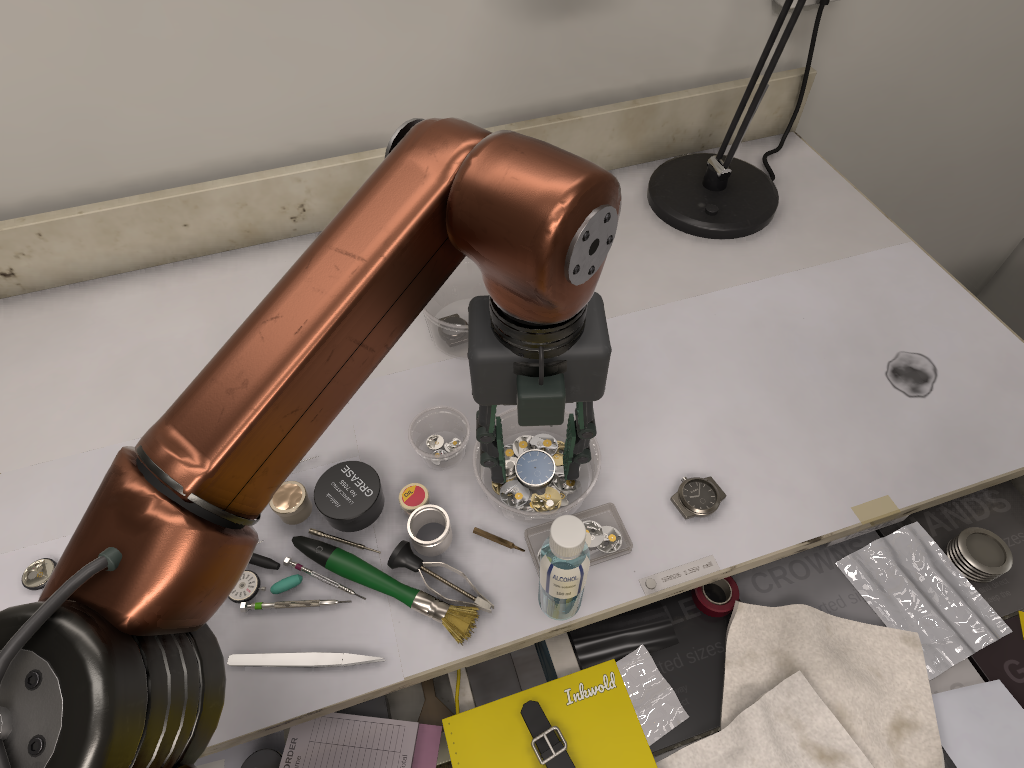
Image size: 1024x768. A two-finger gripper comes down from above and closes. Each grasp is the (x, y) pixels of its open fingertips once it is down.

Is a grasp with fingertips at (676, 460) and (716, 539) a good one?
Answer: Yes

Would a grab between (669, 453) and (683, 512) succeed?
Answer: No

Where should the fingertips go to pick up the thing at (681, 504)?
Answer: [[688, 468], [708, 529]]

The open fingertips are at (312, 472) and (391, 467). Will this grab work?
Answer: No

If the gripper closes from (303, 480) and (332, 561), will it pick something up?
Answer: No

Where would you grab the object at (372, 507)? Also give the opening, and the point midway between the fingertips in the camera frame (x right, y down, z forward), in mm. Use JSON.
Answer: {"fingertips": [[315, 516], [387, 482]], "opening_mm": 70, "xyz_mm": [-146, 106, 576]}

